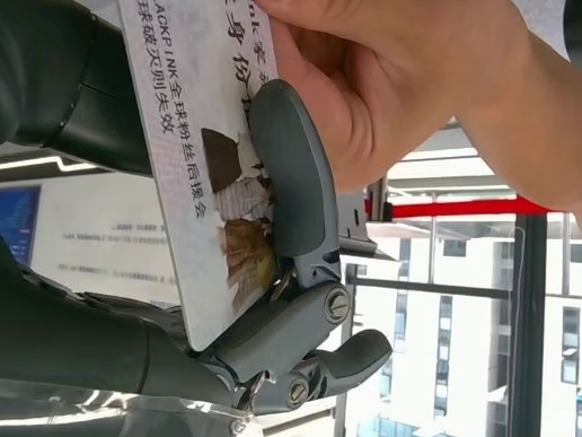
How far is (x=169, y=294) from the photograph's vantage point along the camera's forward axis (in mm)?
3725

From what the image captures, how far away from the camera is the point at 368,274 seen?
4.202m

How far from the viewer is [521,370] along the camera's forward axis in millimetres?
3232

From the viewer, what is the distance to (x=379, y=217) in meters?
1.660

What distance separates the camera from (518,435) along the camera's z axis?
318.7 centimetres

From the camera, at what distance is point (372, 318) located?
411.6 cm
